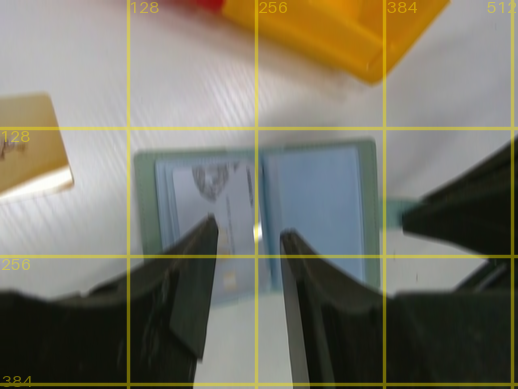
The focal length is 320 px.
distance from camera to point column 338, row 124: 24.6 cm
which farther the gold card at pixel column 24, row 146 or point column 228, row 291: point column 228, row 291
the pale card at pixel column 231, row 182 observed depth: 21.2 cm
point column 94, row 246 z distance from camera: 18.6 cm
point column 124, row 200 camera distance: 19.1 cm
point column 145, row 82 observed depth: 19.3 cm
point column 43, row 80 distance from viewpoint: 17.4 cm
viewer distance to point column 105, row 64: 18.5 cm
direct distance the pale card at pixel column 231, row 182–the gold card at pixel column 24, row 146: 11.8 cm
